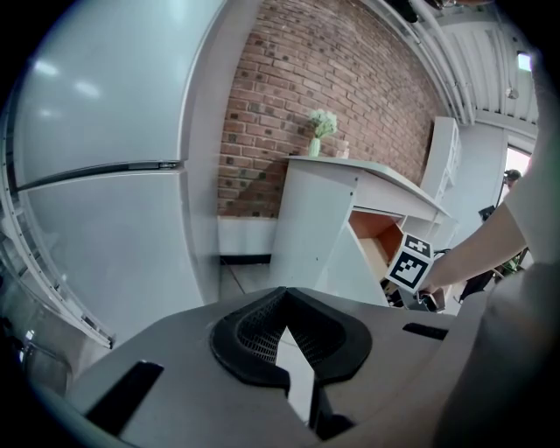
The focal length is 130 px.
(1) Between the spot at (375,283) and the spot at (322,118), which is further from where the shot was taken? Return JSON.
Solution: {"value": "spot at (322,118)"}
(2) Give the depth of the spot at (302,276) relative to the camera. Report lengths in millimeters. Return JSON.
Solution: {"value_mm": 450}
(3) How far away from the viewer does the spot at (250,149) sit in millimeters? Return JSON.
Solution: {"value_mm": 628}
